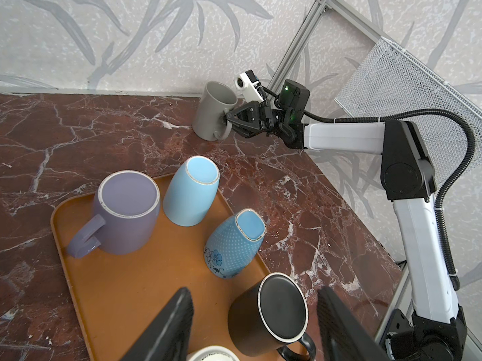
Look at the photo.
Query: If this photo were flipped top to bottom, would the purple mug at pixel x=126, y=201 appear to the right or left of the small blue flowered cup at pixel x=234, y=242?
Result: left
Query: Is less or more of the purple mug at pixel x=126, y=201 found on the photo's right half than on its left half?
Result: less
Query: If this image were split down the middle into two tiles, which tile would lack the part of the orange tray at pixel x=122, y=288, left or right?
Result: right
